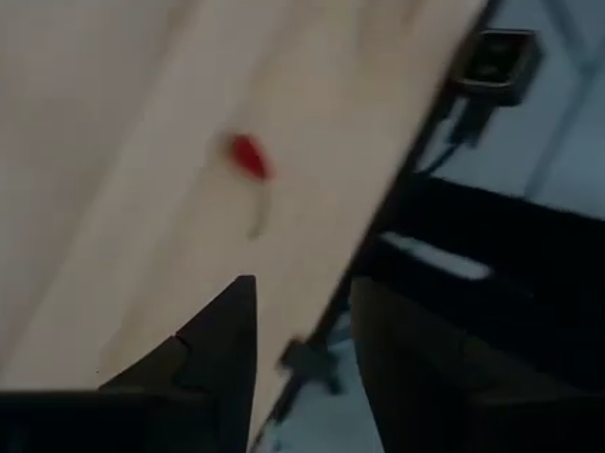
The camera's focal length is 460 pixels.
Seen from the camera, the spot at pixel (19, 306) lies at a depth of 23 centimetres.
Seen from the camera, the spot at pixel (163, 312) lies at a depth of 28 centimetres.
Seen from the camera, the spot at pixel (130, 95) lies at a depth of 23 centimetres.
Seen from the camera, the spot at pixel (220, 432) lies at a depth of 6 centimetres.
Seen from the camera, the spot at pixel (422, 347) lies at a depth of 7 centimetres.
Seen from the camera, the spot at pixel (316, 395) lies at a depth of 39 centimetres.
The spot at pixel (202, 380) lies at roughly 6 centimetres from the camera.
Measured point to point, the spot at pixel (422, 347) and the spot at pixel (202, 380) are 3 centimetres apart.
